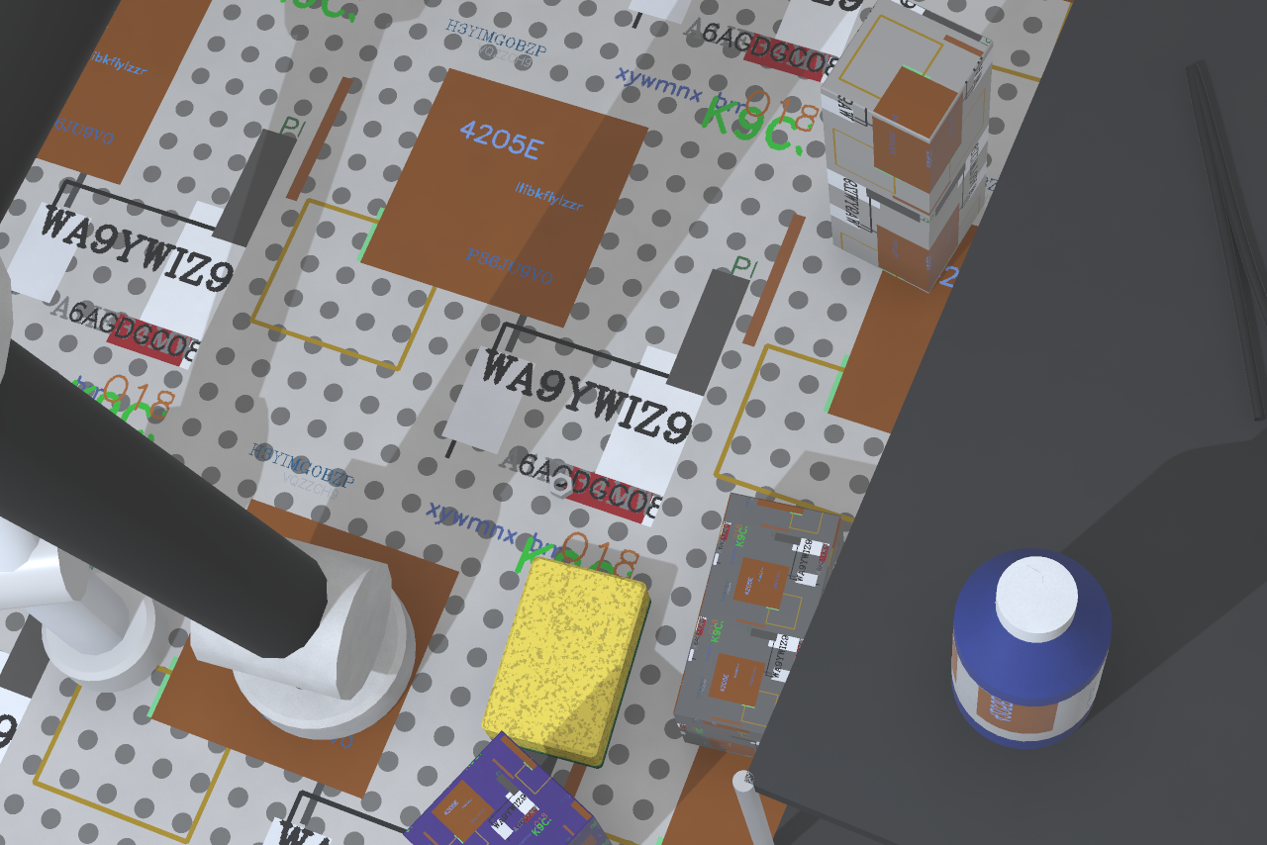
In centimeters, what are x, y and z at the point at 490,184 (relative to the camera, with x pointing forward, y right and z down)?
(150.5, -9.0, -14.9)

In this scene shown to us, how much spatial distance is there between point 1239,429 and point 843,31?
0.55 m

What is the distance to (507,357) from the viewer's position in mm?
1461

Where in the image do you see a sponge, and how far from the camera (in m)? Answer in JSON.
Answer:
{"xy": [567, 661], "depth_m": 1.355}

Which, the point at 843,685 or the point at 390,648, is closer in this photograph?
the point at 843,685

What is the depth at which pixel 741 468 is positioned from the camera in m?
1.42

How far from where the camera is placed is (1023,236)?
108.1 centimetres

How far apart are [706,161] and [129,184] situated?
0.37 m

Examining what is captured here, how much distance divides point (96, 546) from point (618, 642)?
1.362 feet

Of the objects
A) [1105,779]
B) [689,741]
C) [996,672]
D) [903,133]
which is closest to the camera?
[996,672]

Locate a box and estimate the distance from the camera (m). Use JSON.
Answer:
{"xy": [907, 140], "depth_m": 1.274}

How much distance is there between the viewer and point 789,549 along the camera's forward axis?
1.32 meters

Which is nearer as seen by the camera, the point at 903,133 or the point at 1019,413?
the point at 1019,413

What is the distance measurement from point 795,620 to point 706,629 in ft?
0.16

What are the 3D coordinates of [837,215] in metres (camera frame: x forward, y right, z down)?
(1.418, 0.121, -0.123)

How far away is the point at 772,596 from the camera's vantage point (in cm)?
131.6

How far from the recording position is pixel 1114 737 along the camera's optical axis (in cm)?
99.7

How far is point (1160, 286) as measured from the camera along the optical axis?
1065 millimetres

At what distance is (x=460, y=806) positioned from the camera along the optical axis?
1.23 metres
